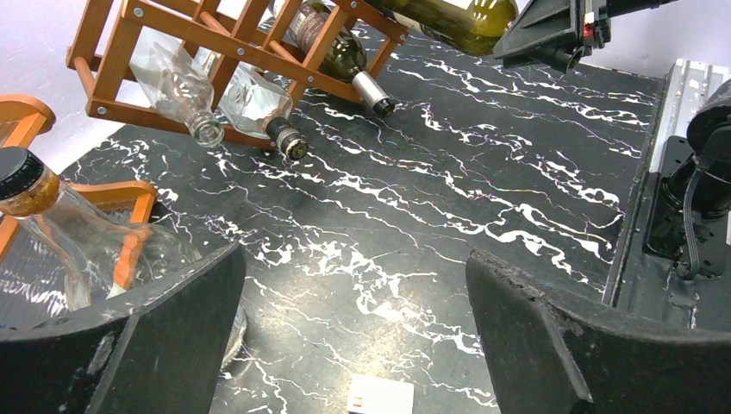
If a lamp at the camera lit two equally pale objects, which would get more light, the black cap seen at <21, 166> or the dark green wine bottle seen at <468, 23>?
Answer: the black cap
If a robot cleared objects in order of distance from the camera, nearest first, would the black cap seen at <21, 166> be cleared before the dark green wine bottle seen at <468, 23>?
Answer: yes
Reading this photo right to left, which comes first, the black cap seen at <21, 166> or the dark green wine bottle seen at <468, 23>?
Answer: the dark green wine bottle
Would light from a torch held at the black cap seen at <21, 166> have to travel left or right across the picture to reach the dark green wine bottle seen at <468, 23>?
Answer: right
